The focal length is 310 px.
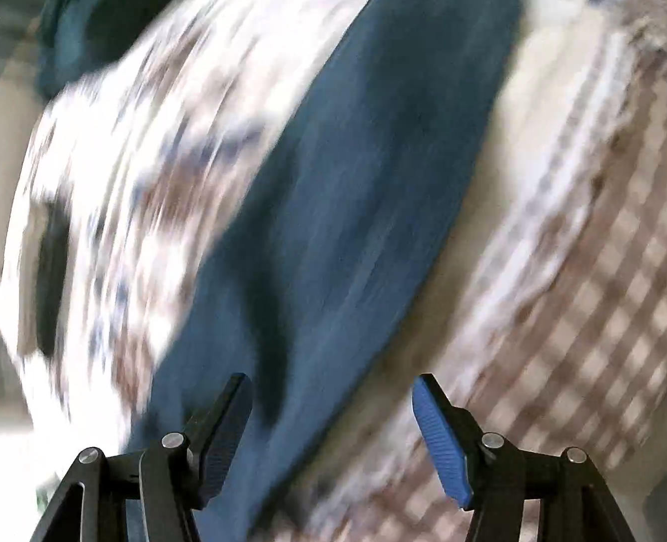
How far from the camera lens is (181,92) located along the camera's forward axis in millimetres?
301

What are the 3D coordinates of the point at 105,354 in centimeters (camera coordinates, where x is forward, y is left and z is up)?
(31.0, 30.0, -10.2)

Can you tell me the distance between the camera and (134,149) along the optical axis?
326 millimetres

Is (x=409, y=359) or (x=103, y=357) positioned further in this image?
(x=103, y=357)

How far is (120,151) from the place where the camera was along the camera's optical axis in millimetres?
342

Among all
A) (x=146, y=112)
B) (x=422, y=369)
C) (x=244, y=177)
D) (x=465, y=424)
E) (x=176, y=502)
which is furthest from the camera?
(x=146, y=112)

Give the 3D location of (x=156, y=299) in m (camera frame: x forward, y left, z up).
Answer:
(0.267, 0.176, -0.025)

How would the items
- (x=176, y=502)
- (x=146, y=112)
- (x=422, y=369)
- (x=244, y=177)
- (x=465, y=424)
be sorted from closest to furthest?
(x=176, y=502) → (x=465, y=424) → (x=422, y=369) → (x=244, y=177) → (x=146, y=112)

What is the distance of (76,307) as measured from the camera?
1.191 feet

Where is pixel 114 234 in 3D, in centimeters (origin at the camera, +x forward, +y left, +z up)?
(32.0, 28.1, 5.4)

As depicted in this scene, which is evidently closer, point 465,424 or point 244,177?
point 465,424

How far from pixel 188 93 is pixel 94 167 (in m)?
0.24

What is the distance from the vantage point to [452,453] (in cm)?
6.4

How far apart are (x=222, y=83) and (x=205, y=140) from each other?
74 millimetres

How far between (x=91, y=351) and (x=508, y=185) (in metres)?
0.52

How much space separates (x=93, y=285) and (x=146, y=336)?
16.7cm

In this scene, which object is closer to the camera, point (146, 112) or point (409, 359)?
point (409, 359)

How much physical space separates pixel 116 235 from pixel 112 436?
0.28 metres

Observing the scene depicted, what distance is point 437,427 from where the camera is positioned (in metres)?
0.08

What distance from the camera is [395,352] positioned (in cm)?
17.4

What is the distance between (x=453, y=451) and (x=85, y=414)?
56.3 centimetres

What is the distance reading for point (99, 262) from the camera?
0.33 meters

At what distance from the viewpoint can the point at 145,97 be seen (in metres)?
0.34
